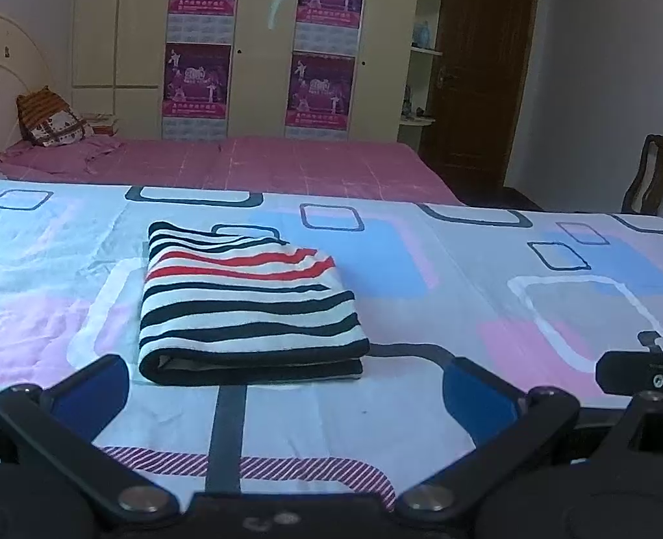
- Can you tell how far the striped garment near (245, 304) is from the camera?
- 0.47 metres
- How far apart are the brown door near (484, 63) and the pink cover near (234, 162) in real space, point to point?
- 2.41 metres
- What's the camera's distance to point (89, 178)?
- 1.59 metres
- Between the striped garment near (245, 304) and the wooden chair near (656, 181), how far is it?
- 2.70 metres
- Point (514, 475) is how far from the camera?
- 0.07 metres
- What's the depth of the pink cover near (234, 162) in this frame?
- 1.84 metres
- Who's farther from the camera here, the brown door near (484, 63) or point (145, 198)?
- The brown door near (484, 63)
